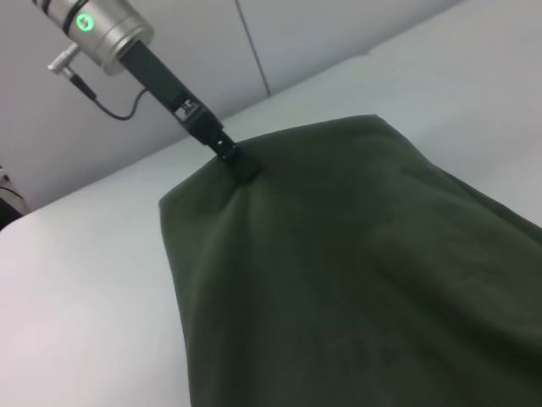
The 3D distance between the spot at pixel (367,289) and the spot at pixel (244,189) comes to 215 mm.
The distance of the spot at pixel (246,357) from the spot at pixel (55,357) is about 175 mm.
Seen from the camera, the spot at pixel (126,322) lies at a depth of 420 mm.
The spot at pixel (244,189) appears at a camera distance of 530 mm.
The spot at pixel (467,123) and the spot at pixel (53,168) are 556 mm apart.
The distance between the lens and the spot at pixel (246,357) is 337 mm.
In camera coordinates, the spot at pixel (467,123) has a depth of 511 mm.
